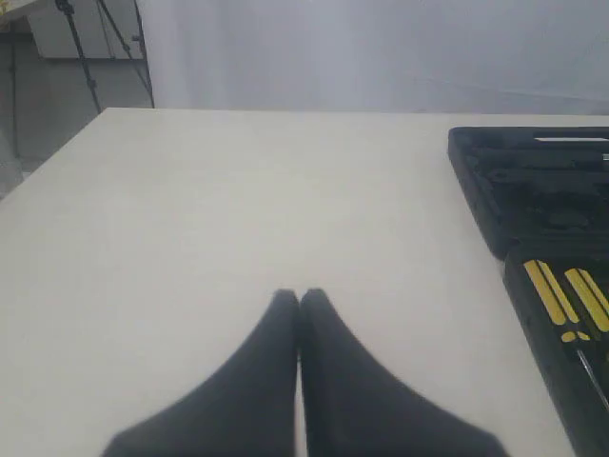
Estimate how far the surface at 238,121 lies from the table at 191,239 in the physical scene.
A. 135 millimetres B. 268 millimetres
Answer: B. 268 millimetres
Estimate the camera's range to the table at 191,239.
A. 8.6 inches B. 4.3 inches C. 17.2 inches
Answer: C. 17.2 inches
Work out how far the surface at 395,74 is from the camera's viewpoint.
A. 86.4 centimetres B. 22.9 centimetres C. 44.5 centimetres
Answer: A. 86.4 centimetres
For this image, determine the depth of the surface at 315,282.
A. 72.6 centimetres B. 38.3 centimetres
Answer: B. 38.3 centimetres
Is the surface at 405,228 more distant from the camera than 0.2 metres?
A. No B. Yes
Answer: B. Yes
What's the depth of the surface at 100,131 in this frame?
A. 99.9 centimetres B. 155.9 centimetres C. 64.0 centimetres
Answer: C. 64.0 centimetres
